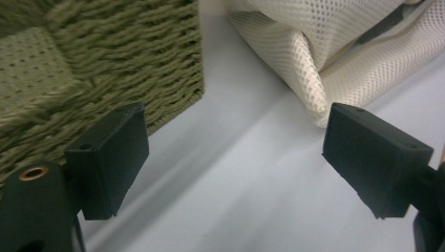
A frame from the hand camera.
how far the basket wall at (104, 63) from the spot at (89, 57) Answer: Straight line: 0.9 centimeters.
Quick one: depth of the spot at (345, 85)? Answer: The depth is 20.3 centimeters.
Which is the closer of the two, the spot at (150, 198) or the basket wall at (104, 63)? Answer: The basket wall at (104, 63) sits closer.
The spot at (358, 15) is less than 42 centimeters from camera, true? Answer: yes
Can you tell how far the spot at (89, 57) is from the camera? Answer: Approximately 11.4 centimeters.
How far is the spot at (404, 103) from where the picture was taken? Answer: 20.7 centimeters or so.
